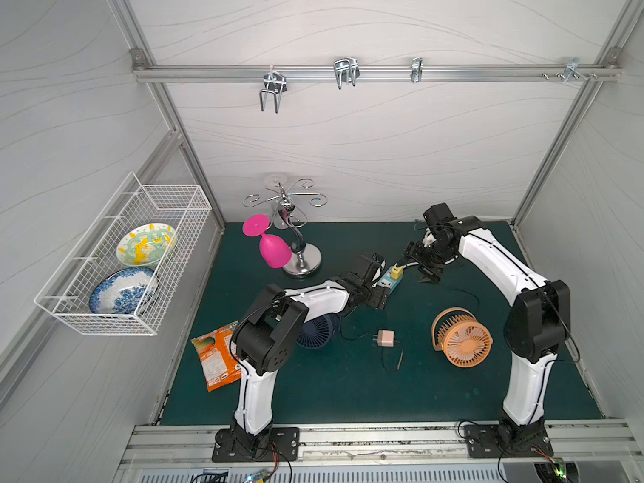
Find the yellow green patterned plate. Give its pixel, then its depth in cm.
(144, 245), 71.4 cm
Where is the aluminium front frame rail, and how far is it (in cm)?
(151, 447), 76.0 cm
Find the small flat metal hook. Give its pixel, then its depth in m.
(416, 73), 0.800 m
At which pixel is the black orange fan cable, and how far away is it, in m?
(467, 291), 1.035 m
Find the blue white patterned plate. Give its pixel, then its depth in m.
(120, 292), 0.636 m
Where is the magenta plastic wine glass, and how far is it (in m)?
(275, 251), 0.927 m
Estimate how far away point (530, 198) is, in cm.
116.4
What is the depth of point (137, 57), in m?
0.781
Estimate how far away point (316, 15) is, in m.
0.746
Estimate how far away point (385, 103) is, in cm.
91.2
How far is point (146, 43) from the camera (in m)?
0.787
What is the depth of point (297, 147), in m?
1.022
